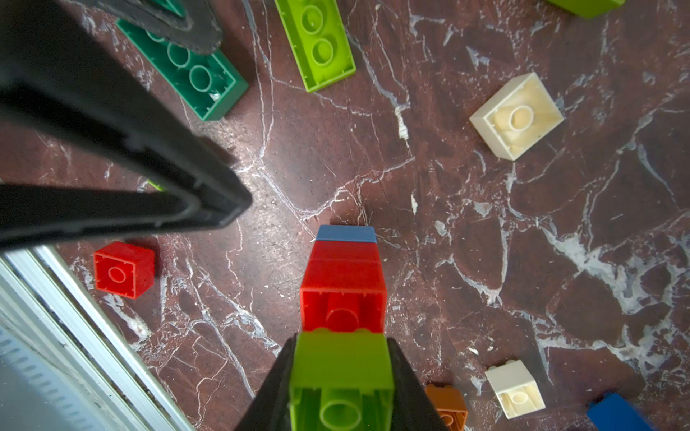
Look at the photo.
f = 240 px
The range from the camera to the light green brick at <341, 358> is 7.7 cm.
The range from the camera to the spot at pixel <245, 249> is 19.8 cm.
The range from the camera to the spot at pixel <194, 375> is 24.5 cm.
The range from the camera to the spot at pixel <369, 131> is 16.6 cm.
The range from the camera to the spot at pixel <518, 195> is 17.3 cm.
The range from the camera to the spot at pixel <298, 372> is 7.4 cm.
